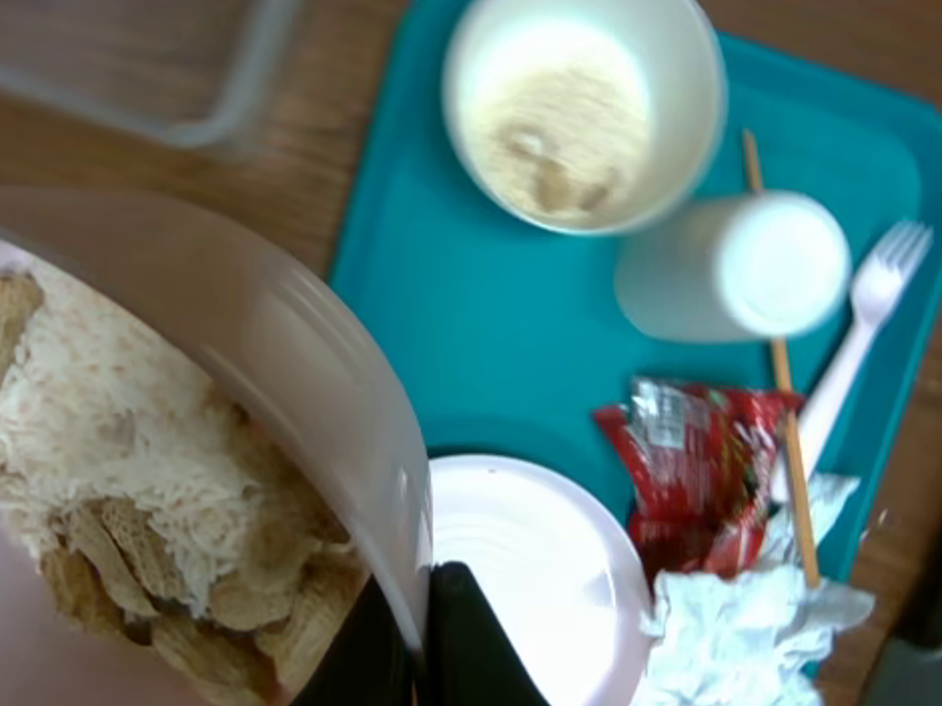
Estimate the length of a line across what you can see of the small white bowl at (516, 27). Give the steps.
Real span ≈ 12.0 cm
Opposite edges: (445, 115), (724, 115)
Span in the image = 724 - 445 = 279 px
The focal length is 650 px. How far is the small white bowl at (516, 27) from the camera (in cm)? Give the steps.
Distance from the camera = focal length · real span / span in the image = 650 · 12.0 / 279 = 28.0 cm
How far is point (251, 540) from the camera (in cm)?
11.5
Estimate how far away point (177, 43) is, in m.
0.305
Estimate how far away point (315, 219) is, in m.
0.319
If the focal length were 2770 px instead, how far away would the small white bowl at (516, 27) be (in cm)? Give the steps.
Distance from the camera = focal length · real span / span in the image = 2770 · 12.0 / 279 = 119.1 cm
